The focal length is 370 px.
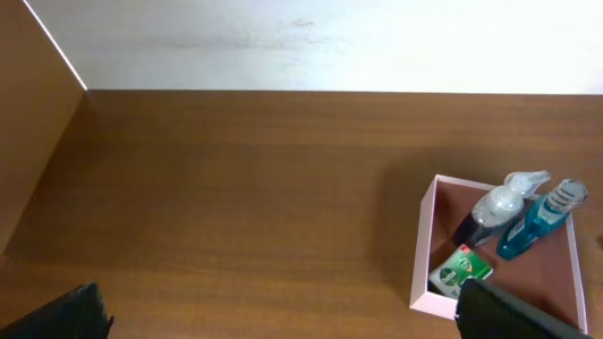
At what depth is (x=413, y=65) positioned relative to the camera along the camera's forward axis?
2.463 ft

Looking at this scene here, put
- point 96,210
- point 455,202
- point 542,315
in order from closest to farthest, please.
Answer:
point 542,315, point 455,202, point 96,210

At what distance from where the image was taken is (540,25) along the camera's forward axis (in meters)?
0.658

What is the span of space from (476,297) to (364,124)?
69.3 cm

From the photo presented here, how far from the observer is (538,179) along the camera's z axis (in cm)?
48.6

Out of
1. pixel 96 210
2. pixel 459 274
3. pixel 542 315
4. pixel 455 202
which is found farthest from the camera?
pixel 96 210

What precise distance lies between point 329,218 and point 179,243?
0.869ft

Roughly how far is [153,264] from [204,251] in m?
0.088

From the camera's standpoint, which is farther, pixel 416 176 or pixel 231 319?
pixel 416 176

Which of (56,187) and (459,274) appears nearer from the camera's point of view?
(459,274)

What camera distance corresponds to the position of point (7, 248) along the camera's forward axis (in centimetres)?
63.6

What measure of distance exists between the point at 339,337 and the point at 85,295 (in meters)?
0.518

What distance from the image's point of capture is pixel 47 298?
0.584 metres

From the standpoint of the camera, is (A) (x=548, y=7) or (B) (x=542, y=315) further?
(A) (x=548, y=7)

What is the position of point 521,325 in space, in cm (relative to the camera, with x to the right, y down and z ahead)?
(4.3, 3.1, 7.3)

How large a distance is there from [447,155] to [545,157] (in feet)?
0.598

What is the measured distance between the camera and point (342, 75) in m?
0.784

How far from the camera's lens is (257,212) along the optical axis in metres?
0.661

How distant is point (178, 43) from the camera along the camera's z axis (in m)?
0.732

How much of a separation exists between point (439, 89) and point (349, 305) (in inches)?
19.70

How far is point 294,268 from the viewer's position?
1.978 ft

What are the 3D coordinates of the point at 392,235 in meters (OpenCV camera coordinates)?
(0.154, 0.111, 0.630)

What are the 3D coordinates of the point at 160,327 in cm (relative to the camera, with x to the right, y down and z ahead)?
(-21.8, 24.3, 55.6)
